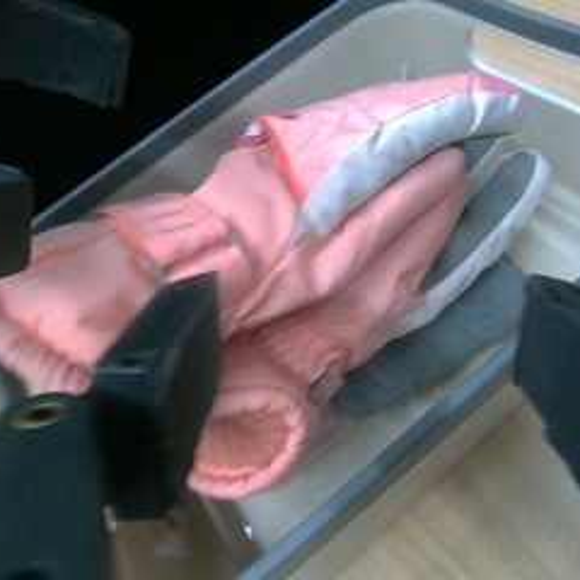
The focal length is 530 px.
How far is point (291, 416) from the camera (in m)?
0.160
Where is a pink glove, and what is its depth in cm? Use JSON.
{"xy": [305, 175], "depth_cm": 16.8}
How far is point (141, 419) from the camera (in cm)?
6.9
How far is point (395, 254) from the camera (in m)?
0.187
